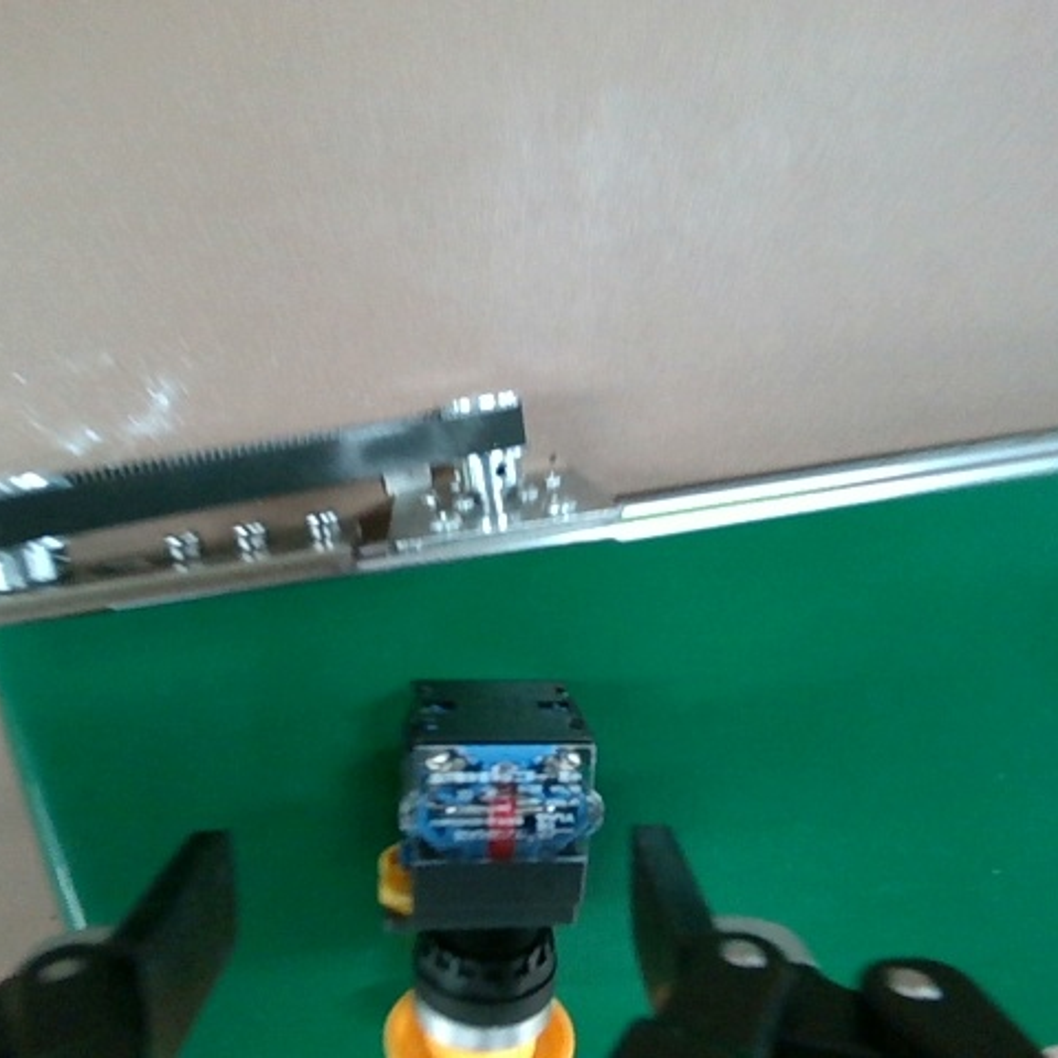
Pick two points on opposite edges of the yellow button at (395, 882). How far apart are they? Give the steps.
Physical span ≈ 1.3 cm
Edge pixels: (395, 845), (395, 913)
Span in pixels = 913 − 845 = 68 px
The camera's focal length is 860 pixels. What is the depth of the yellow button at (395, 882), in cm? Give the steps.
Depth = focal length × physical span ÷ span in pixels = 860 × 1.3 ÷ 68 = 16.4 cm
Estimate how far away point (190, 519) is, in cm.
17.8
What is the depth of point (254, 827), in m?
0.183
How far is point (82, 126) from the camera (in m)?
0.208
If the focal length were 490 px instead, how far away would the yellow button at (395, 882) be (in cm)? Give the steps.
Depth = focal length × physical span ÷ span in pixels = 490 × 1.3 ÷ 68 = 9.4 cm
